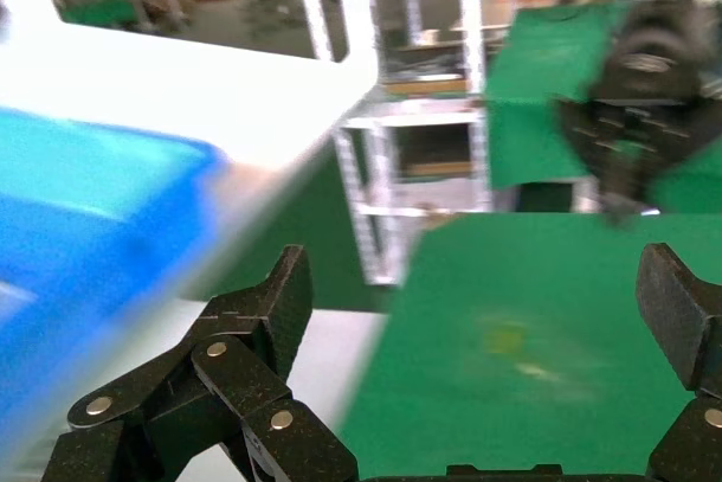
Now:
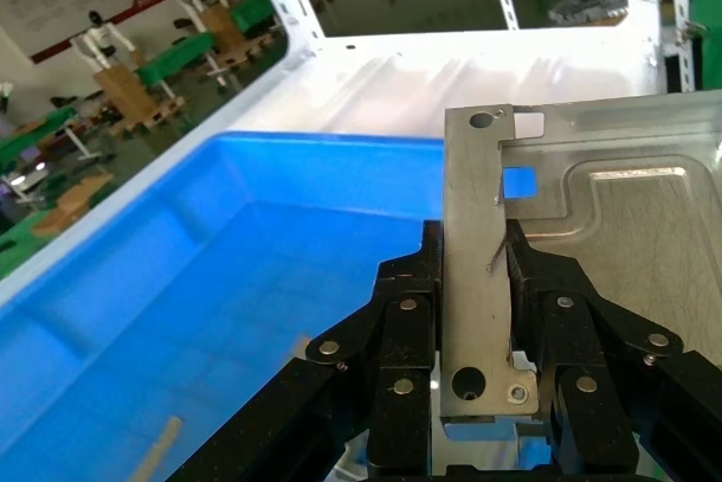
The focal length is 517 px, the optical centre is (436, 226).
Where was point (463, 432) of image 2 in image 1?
out of view
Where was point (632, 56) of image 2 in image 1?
[345, 92]
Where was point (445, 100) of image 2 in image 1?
[158, 104]
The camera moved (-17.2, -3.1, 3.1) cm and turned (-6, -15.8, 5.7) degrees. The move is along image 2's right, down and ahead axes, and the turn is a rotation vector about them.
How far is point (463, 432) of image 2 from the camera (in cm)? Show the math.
In image 1: out of view, so can't triangulate
Depth ≈ 13.2 cm
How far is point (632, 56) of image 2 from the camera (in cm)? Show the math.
In image 1: (345, 92)
Lens distortion: small
Without the rotation = (345, 92) rotated by (6, 15.8, -5.7) degrees = (472, 37)
Disparity in x = 472 - 632 = -160 px
Pixels from centre = 472 - 436 = 36 px
Depth = (focal length × move right - pixels from centre × move ahead) / disparity = (517 × (-17.2) - 36 × 3.1) / (-160) = (-8892.4 - 111.6) / (-160) = -9004 / (-160) = 56.3 cm
